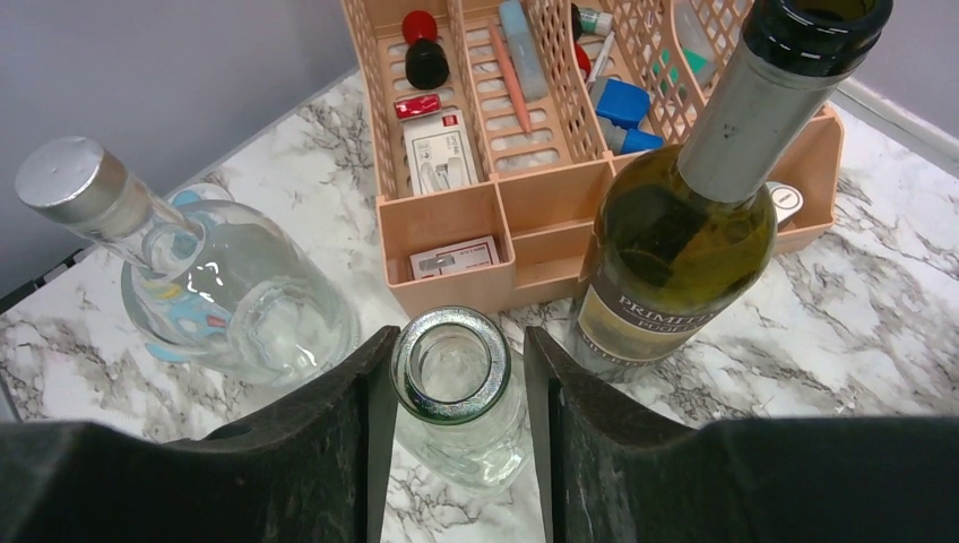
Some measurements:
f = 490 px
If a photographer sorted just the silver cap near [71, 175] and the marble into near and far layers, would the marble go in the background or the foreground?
the background

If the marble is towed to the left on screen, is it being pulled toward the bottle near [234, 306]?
yes

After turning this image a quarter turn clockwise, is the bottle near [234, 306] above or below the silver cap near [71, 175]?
below

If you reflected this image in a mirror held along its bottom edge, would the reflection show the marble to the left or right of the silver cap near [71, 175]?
right

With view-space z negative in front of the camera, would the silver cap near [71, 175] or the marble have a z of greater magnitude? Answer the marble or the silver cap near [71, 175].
the marble

